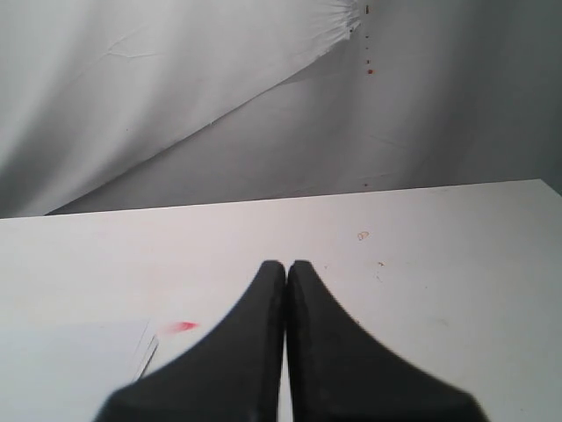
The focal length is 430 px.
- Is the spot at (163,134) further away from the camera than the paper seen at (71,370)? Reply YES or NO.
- YES
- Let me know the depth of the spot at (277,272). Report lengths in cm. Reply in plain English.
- The spot at (277,272) sits 10.7 cm from the camera.
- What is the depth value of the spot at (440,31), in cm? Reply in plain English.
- The spot at (440,31) has a depth from the camera of 82.3 cm.
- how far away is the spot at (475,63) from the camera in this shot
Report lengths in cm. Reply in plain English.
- Measured from the camera, the spot at (475,63) is 84.7 cm away.
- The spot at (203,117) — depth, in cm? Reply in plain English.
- The spot at (203,117) is at a depth of 91.4 cm.
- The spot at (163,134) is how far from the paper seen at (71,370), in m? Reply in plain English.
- The straight-line distance between the paper seen at (71,370) and the spot at (163,134) is 0.615 m.
